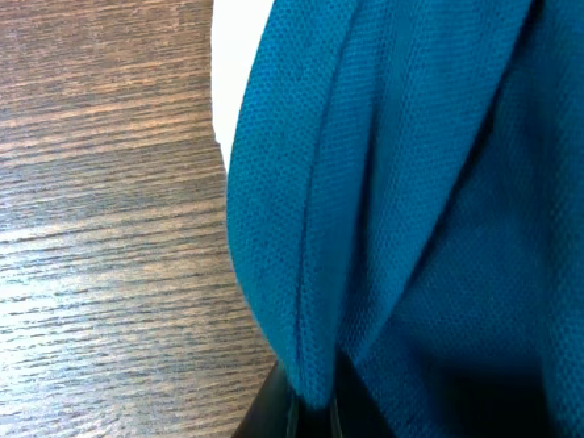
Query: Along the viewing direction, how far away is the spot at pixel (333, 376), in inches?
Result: 3.0 inches
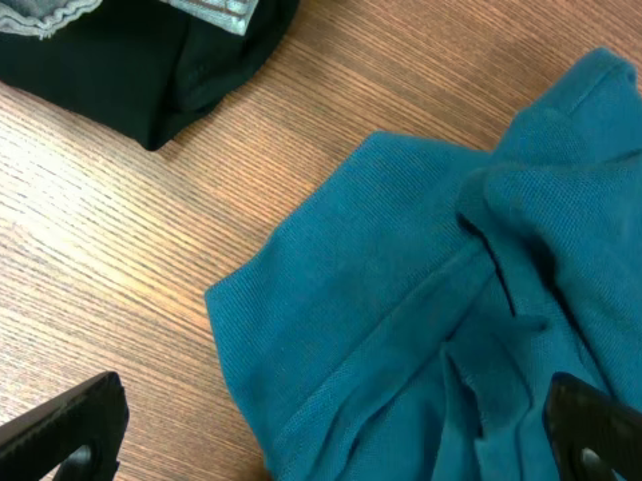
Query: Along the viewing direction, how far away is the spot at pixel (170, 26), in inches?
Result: 6.2 inches
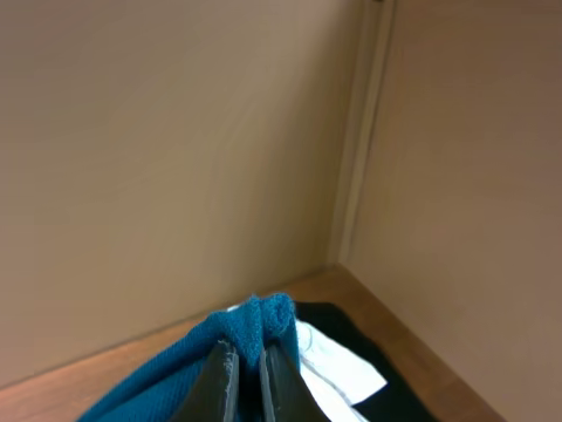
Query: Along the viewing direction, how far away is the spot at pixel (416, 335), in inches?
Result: 32.8 inches
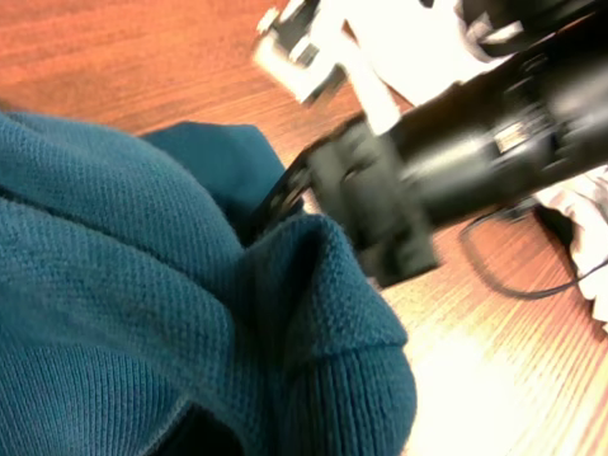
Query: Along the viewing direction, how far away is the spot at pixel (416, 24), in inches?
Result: 16.8 inches
